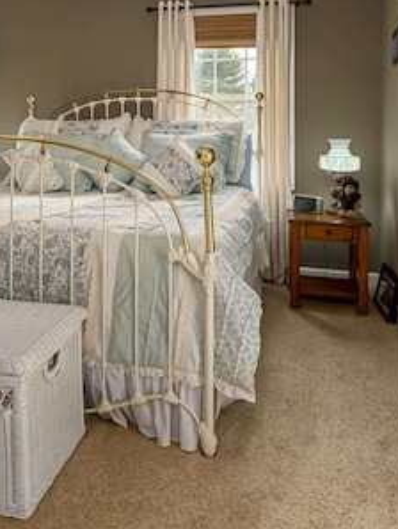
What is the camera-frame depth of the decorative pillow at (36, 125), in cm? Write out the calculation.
Edges: (20, 125), (58, 130)
Real size across the view: about 29.1 cm
Size in pixels = sqrt((58 - 20)^2 + (130 - 125)^2) = 38 px
Focal length: about 620 px
Distance from the camera = focal length * real size / size in pixels = 620 * 29.1 / 38 = 474.8 cm
